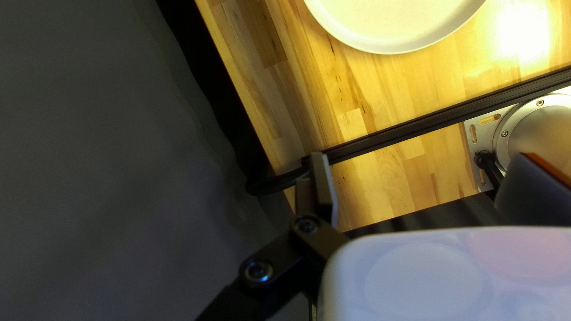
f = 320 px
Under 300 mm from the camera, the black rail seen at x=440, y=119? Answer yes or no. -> No.
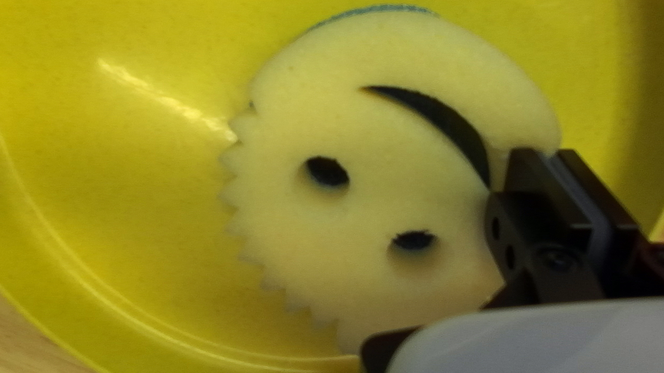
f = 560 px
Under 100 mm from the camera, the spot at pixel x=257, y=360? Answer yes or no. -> No.
